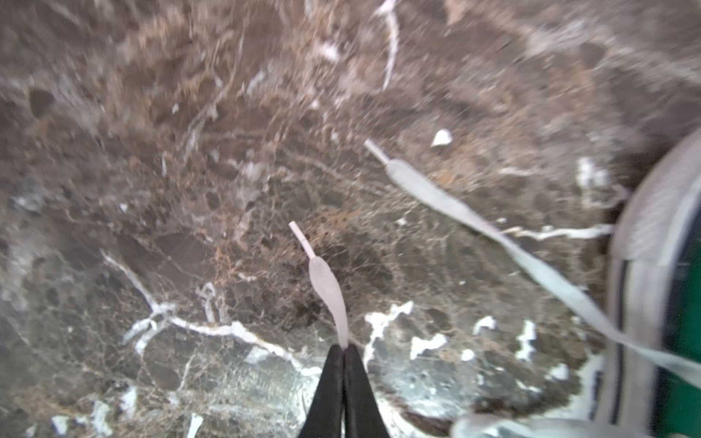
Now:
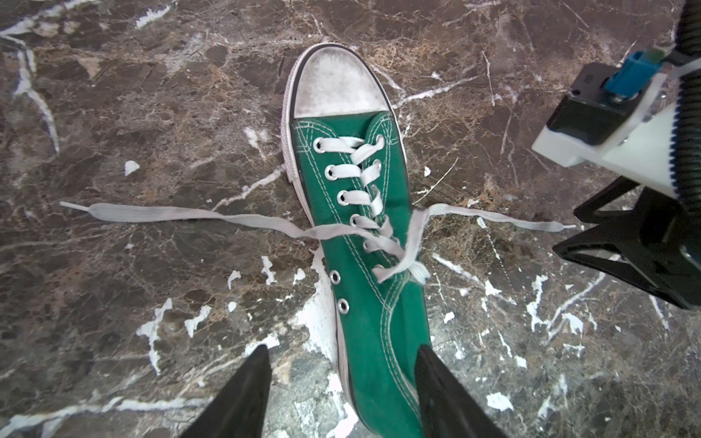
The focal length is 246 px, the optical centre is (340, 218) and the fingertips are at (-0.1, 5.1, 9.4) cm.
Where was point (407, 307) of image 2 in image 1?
out of view
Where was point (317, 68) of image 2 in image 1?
out of view
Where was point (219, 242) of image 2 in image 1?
[488, 274]
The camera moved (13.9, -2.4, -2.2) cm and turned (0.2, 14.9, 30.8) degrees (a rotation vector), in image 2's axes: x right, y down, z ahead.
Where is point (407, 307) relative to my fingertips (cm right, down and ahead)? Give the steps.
In image 1: out of view, so can't triangulate
Depth by eye ≈ 16.9 cm
Right of the camera ≈ 4.6 cm
Down from the camera ≈ 5.7 cm
From the fingertips = (right, down, depth) − fingertips = (4.6, 5.7, 16.9) − (-0.1, 5.1, 9.4) = (4.7, 0.6, 7.5) cm
Is that point where the fingertips would close? no
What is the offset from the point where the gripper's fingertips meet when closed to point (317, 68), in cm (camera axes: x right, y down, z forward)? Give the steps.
In image 1: out of view, so can't triangulate
Depth by eye ≈ 16.5 cm
Right of the camera ≈ -1.6 cm
Down from the camera ≈ -9.5 cm
From the fingertips = (right, down, depth) − fingertips = (-1.6, -9.5, 16.5) − (-0.1, 5.1, 9.4) = (-1.5, -14.6, 7.1) cm
Is that point where the fingertips would close? no
